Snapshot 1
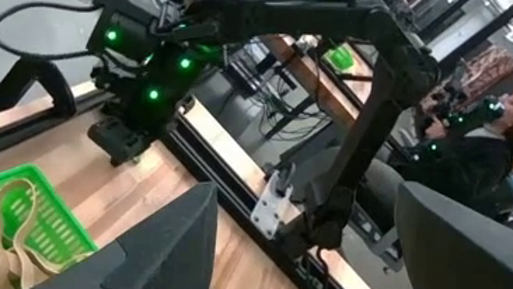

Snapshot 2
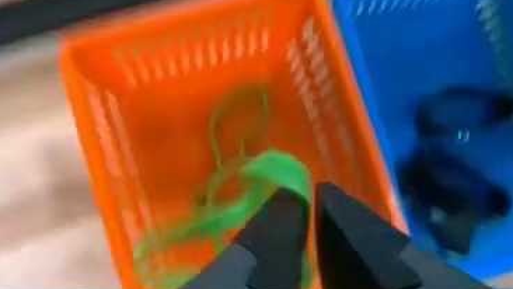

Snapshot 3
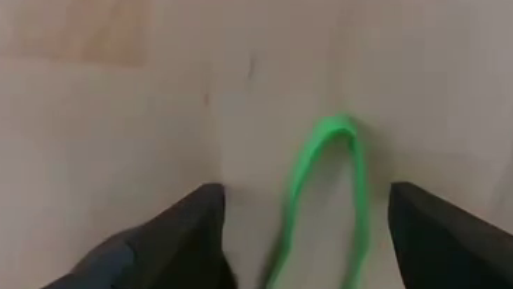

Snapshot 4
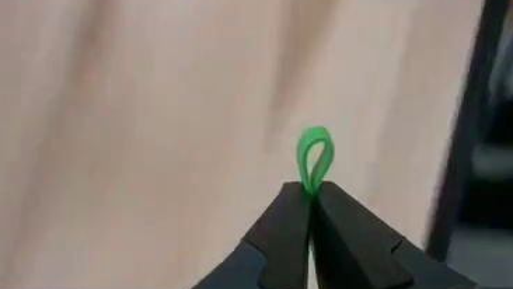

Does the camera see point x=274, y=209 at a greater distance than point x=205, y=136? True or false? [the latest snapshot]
False.
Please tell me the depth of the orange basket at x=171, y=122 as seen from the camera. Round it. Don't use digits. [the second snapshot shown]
Twenty-four centimetres.
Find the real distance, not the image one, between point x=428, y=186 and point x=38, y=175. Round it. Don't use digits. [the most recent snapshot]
Twenty-two centimetres.
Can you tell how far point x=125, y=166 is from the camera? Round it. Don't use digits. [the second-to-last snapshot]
Eleven centimetres.
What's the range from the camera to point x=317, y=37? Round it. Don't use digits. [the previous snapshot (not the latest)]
Nine centimetres.
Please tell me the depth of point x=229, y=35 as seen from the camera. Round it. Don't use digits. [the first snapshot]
Forty-nine centimetres.
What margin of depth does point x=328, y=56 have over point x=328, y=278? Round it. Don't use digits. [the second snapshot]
Eleven centimetres.
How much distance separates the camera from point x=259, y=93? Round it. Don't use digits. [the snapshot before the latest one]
Ten centimetres.
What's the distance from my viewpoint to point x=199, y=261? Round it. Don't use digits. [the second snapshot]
Twenty-three centimetres.
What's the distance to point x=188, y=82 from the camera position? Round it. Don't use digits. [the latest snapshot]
Twenty-three centimetres.
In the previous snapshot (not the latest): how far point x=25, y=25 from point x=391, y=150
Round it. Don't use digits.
Eight centimetres.
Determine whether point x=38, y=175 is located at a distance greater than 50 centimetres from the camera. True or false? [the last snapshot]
False.
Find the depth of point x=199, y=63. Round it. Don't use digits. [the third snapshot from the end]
Twenty-three centimetres.
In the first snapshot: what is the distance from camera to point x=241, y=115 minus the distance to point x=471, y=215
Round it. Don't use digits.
Two hundred sixty-seven centimetres.
